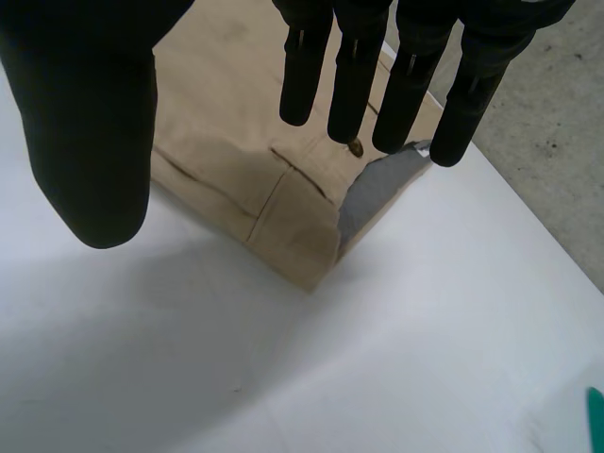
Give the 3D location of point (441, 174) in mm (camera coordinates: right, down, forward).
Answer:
(155, -54, 403)

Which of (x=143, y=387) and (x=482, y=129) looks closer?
(x=143, y=387)

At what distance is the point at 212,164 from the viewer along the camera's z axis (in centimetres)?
21.6

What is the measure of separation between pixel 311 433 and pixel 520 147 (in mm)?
553

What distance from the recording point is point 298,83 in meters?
0.15

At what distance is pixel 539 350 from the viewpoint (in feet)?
0.95

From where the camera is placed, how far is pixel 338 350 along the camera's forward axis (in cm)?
18.5

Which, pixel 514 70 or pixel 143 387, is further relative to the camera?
pixel 514 70

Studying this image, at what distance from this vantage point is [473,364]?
23.5 centimetres

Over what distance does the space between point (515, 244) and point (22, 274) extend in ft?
1.44

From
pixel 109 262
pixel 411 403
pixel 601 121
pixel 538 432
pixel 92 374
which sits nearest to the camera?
pixel 92 374

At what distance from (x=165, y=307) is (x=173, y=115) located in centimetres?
12.4

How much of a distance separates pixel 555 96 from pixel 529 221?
17.9cm

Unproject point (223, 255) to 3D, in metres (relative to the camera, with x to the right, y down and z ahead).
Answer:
(-0.037, 0.016, 0.182)

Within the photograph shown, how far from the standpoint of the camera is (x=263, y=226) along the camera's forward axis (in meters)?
0.21

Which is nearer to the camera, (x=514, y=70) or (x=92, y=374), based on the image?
(x=92, y=374)

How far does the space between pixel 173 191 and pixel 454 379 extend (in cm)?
19.2

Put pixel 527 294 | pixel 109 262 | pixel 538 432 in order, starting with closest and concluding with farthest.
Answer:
pixel 109 262 → pixel 538 432 → pixel 527 294

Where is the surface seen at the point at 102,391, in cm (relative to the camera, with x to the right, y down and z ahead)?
(-6.6, 5.6, 12.3)

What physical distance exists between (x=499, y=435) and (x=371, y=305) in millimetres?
103

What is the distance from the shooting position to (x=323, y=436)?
6.04 inches

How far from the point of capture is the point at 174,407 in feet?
0.43

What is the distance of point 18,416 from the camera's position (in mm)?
110
